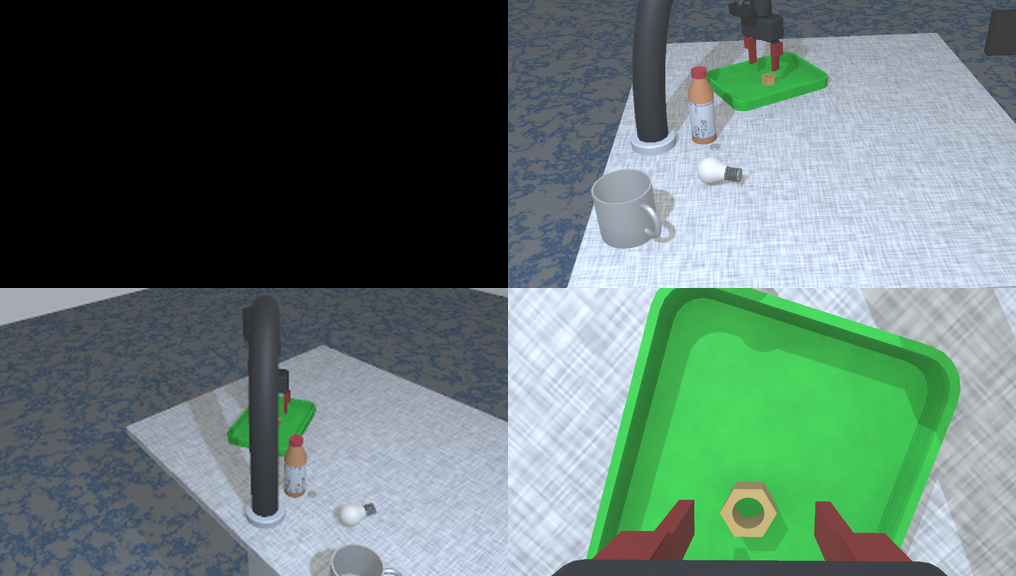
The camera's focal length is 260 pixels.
- Can you tell how far the tray seen at (774, 423) is from the camera, in m? Format: JSON
- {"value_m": 0.182}
- Tell me the distance from the viewpoint to the surface at (902, 467). Measure in m. Format: JSON
- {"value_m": 0.181}
- how far away is the nut seen at (748, 523) from the camera in this shot
Measure in m. Format: JSON
- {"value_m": 0.180}
- So how far away from us is the surface at (887, 306) in this picture, in m? Format: JSON
- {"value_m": 0.175}
- If I'm looking through this camera, how far away is the surface at (992, 439), in m? Format: JSON
- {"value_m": 0.183}
- How far from the camera would you say the surface at (809, 391) is, in m? Format: JSON
- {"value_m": 0.179}
- What's the camera's distance to the surface at (841, 452), in m? Format: JSON
- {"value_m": 0.183}
